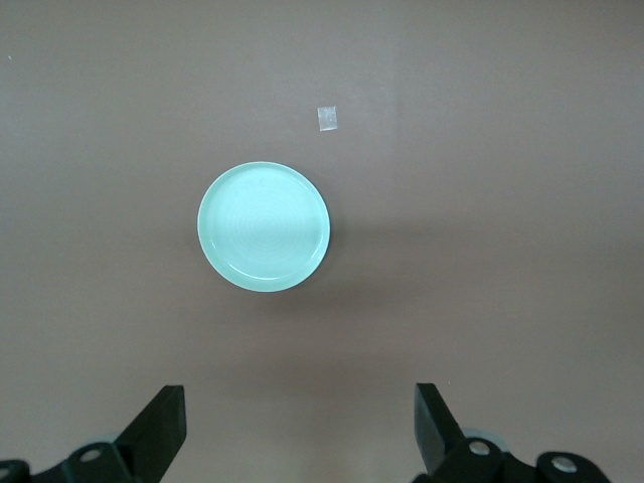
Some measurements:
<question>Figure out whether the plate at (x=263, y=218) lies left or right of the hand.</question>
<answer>left</answer>
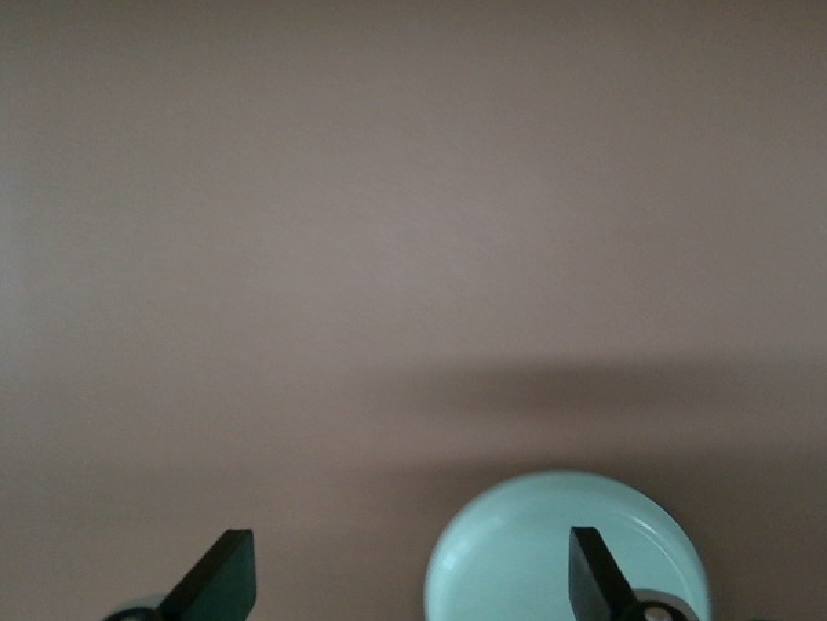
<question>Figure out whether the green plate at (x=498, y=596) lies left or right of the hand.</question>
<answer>right</answer>
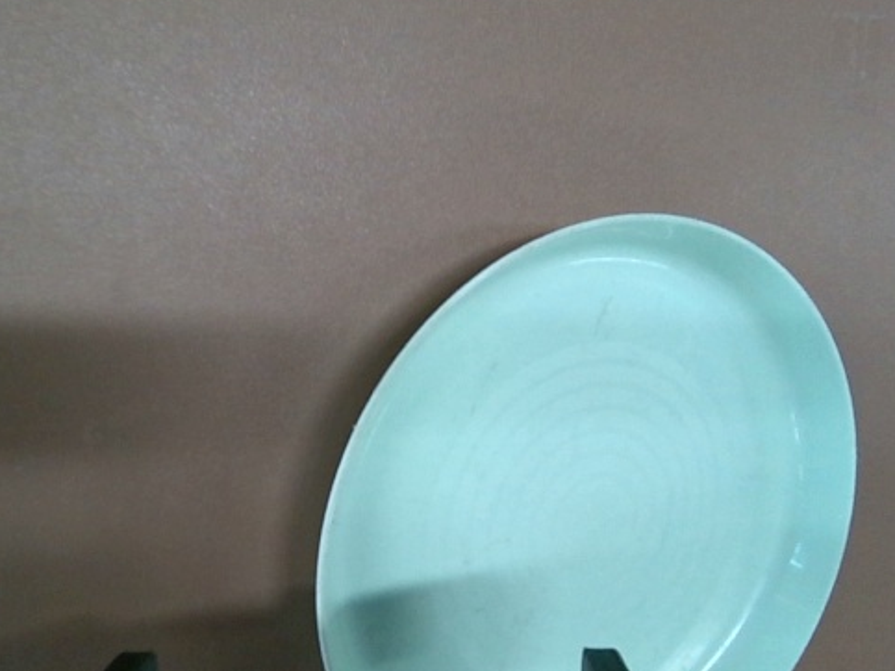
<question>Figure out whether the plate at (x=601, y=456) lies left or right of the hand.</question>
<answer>right</answer>
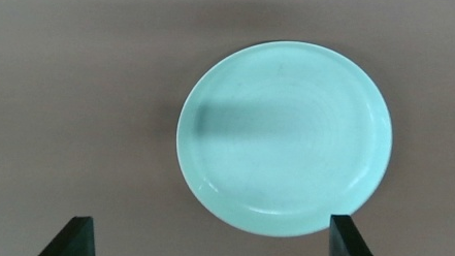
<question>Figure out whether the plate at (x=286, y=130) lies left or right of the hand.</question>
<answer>right</answer>
